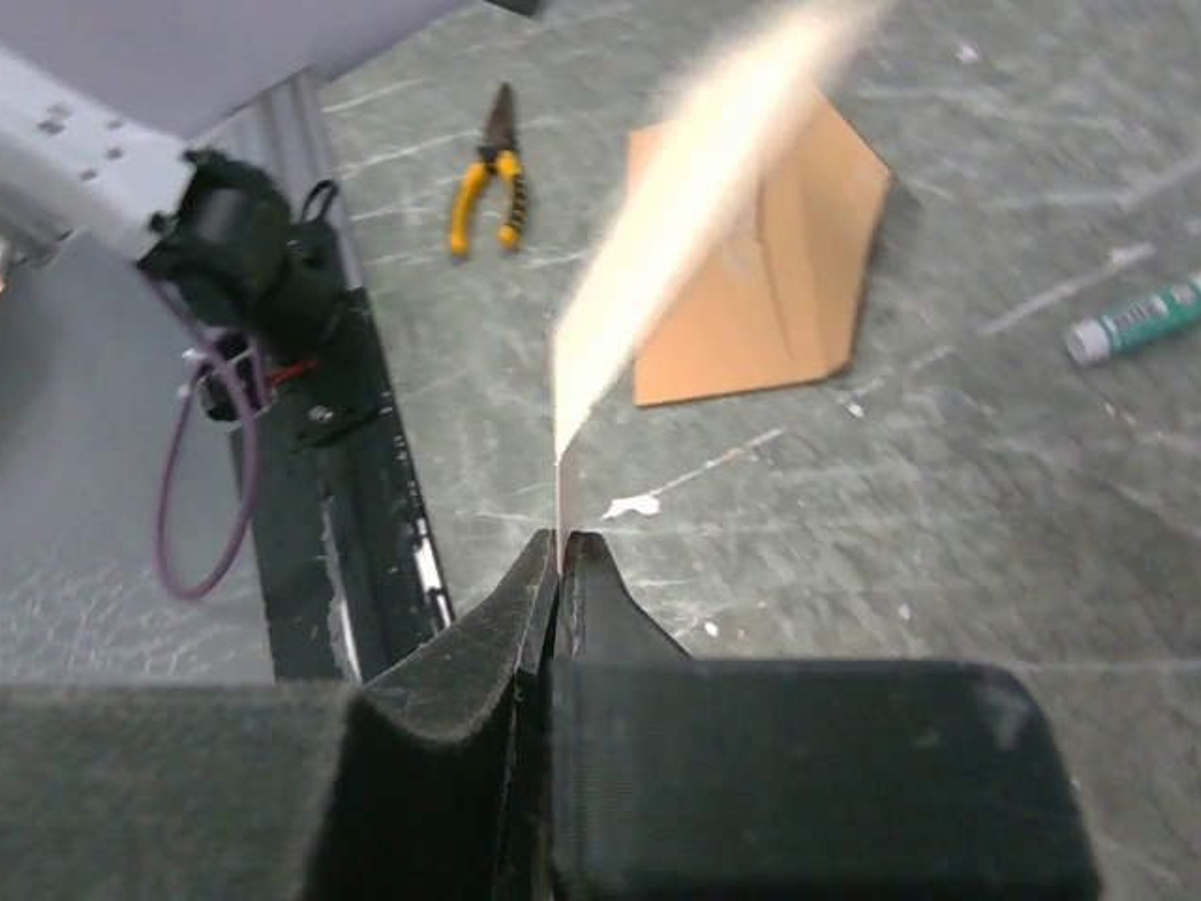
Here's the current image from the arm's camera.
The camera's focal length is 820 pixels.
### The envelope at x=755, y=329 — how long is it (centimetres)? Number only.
16.6

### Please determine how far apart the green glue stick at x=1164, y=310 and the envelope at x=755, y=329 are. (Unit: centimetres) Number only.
20.5

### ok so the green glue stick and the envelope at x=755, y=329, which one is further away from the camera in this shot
envelope

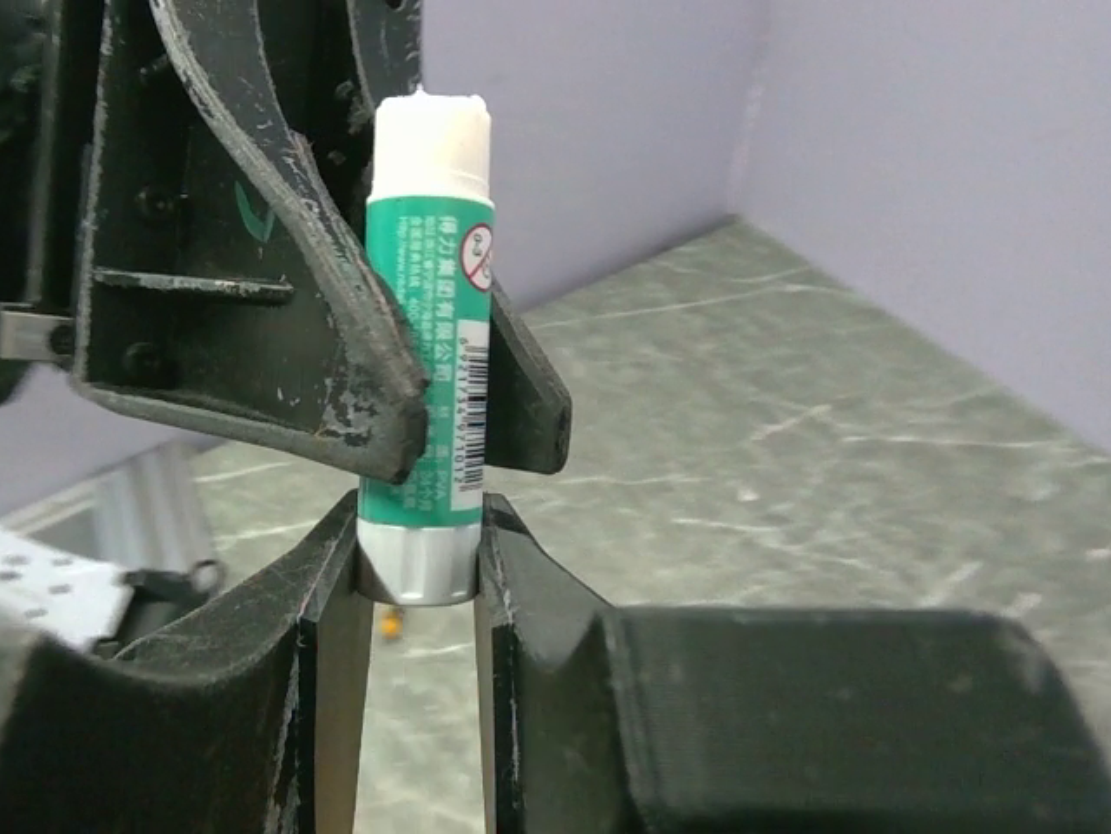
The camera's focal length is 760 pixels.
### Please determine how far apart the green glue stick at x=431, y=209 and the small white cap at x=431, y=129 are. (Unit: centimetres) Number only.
1.2

